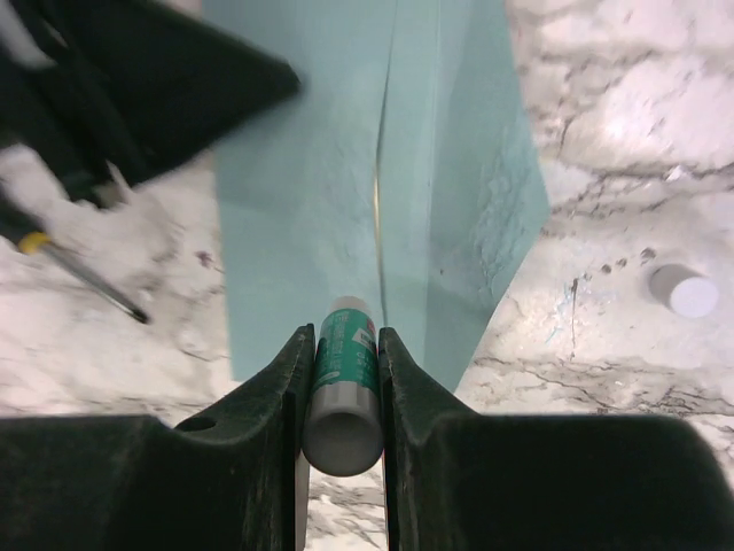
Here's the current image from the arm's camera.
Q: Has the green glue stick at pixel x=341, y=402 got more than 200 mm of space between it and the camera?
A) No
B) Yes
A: A
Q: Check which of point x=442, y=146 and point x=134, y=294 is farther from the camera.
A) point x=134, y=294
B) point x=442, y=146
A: A
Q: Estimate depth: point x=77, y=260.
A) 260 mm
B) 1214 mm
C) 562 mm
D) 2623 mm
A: A
